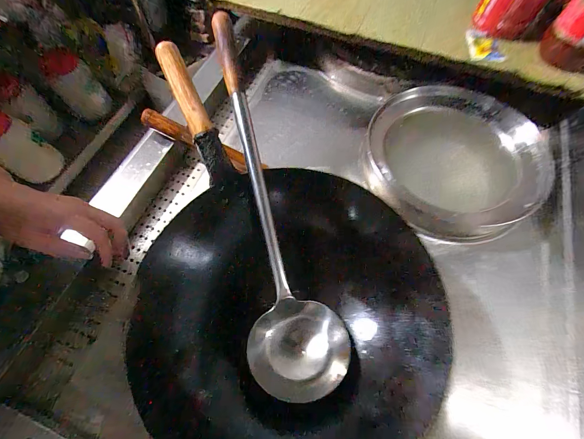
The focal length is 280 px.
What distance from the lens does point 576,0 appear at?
41.7cm

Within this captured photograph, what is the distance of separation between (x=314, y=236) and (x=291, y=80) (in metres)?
0.398

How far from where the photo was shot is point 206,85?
503mm

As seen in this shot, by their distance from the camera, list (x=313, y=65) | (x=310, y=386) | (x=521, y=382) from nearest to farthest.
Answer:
1. (x=310, y=386)
2. (x=521, y=382)
3. (x=313, y=65)

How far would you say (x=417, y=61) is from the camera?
0.508m

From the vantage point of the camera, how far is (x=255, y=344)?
0.337m

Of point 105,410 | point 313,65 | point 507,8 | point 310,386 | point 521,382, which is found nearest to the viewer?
point 310,386

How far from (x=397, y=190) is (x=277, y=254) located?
24.1 centimetres

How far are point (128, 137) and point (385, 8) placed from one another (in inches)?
31.18

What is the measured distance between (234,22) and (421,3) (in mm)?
546

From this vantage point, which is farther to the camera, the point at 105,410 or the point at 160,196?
the point at 160,196

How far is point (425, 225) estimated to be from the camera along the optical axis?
0.468 m

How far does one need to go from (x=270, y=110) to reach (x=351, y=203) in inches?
13.08

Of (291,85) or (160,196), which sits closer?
(160,196)

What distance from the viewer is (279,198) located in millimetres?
375

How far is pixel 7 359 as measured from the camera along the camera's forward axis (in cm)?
35.7

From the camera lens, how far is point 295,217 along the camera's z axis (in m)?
0.380

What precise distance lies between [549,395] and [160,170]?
2.248ft

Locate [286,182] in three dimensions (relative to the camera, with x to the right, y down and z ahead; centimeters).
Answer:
(-0.8, -5.0, 37.0)

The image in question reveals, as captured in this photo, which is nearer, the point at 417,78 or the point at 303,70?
the point at 417,78

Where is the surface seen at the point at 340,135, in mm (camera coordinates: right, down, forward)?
(99, -171, 569)

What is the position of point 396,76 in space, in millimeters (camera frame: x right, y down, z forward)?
(203, -277, 543)

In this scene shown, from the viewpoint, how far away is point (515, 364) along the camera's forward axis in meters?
0.409
